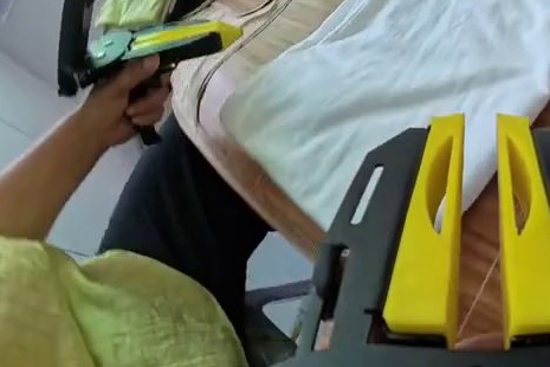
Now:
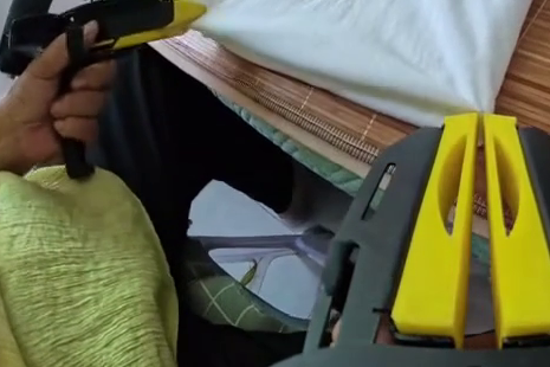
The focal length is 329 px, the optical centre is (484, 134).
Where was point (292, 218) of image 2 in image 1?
hidden
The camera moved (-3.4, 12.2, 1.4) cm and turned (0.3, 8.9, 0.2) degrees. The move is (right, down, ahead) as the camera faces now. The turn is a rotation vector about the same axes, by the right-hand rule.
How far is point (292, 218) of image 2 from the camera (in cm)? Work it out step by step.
In image 1: hidden, so can't triangulate
Depth: about 75.8 cm
